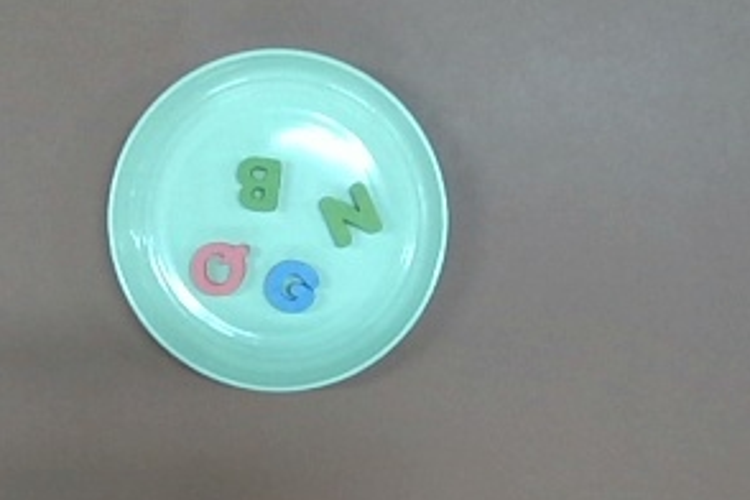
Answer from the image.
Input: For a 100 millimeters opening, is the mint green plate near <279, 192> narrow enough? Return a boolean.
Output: false
